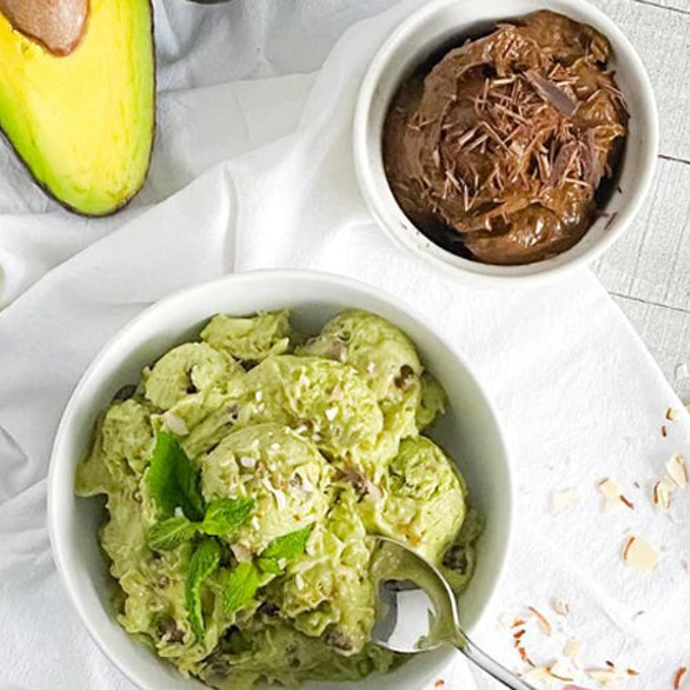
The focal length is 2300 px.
the mint sprig at <210, 525> z-depth: 705 millimetres
lens-to-mint leaf at <198, 578> distance: 711 millimetres
